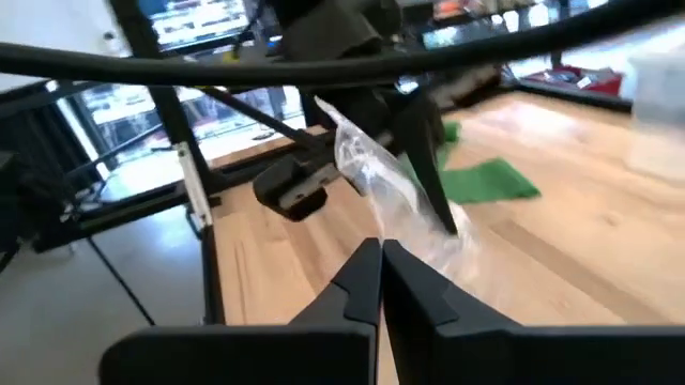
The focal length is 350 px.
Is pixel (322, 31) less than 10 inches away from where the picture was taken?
yes

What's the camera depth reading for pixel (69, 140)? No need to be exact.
97 inches

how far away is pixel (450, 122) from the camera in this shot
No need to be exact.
27 inches

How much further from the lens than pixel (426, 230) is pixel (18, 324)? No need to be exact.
54 inches

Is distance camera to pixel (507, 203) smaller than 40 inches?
yes

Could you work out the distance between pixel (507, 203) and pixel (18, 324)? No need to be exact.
83 inches

